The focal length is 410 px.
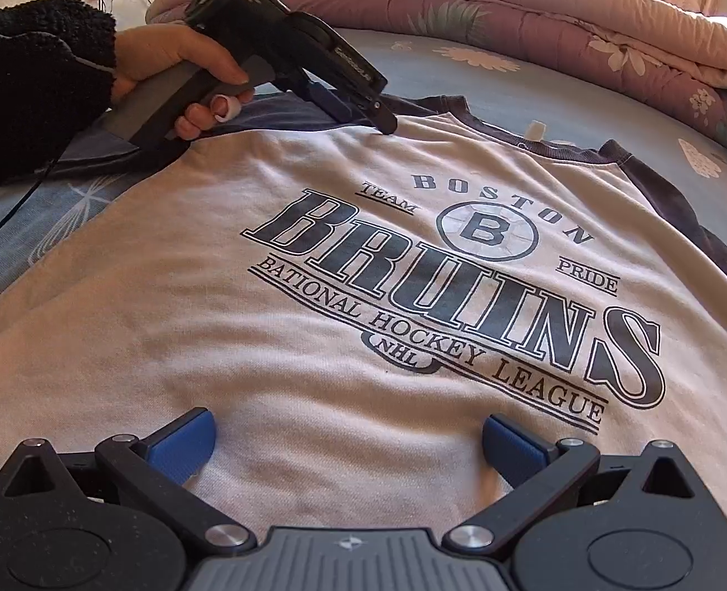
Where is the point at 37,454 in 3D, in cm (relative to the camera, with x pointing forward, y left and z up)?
(6.3, 6.9, -3.3)

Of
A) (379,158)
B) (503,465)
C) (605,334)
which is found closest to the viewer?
(503,465)

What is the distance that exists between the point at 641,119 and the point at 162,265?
665mm

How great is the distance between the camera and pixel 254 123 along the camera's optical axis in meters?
0.35

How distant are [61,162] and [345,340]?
1.110 feet

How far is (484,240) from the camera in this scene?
23.1 cm

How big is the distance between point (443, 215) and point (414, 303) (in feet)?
0.27

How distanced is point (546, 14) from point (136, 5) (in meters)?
1.77

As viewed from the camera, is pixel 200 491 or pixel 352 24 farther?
pixel 352 24

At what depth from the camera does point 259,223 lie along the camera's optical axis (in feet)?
0.78

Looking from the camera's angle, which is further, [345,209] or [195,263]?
[345,209]

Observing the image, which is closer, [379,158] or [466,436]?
[466,436]

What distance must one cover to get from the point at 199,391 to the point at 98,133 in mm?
368

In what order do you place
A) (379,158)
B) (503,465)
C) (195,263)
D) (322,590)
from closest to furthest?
(322,590)
(503,465)
(195,263)
(379,158)

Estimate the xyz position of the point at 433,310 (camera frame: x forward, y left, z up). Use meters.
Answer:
(0.189, -0.032, -0.007)

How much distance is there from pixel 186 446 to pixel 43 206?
0.29 m

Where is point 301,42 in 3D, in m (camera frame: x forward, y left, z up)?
(0.238, 0.039, 0.170)

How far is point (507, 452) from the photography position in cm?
11.8

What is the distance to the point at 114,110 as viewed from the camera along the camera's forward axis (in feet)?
0.76

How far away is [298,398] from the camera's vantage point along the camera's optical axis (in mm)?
153

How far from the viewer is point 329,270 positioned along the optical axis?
20.8 centimetres

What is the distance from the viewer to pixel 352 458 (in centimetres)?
13.7

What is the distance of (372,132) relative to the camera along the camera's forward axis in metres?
0.33
